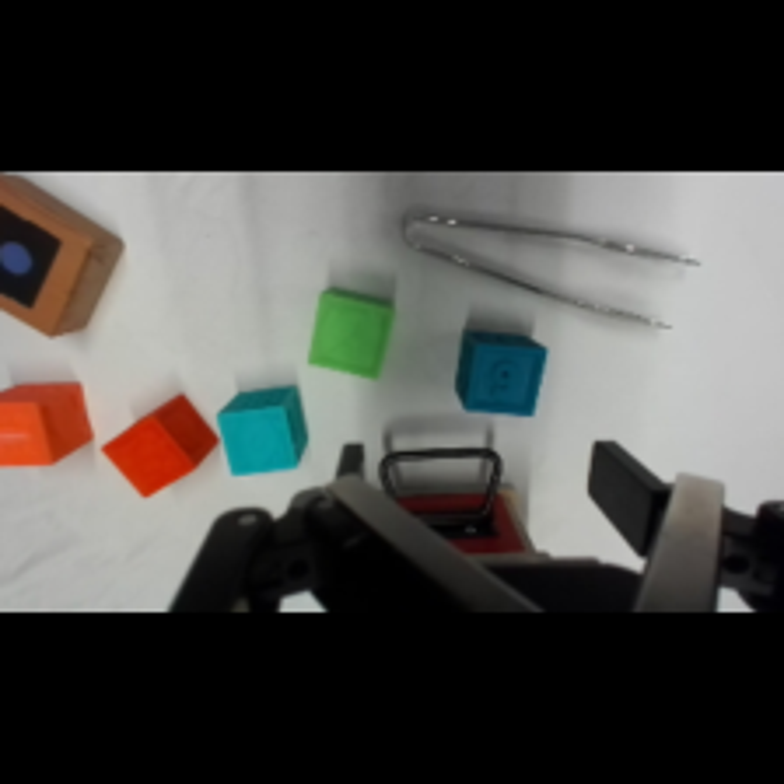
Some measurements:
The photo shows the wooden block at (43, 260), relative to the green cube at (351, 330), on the left.
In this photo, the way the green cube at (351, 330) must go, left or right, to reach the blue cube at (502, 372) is right.
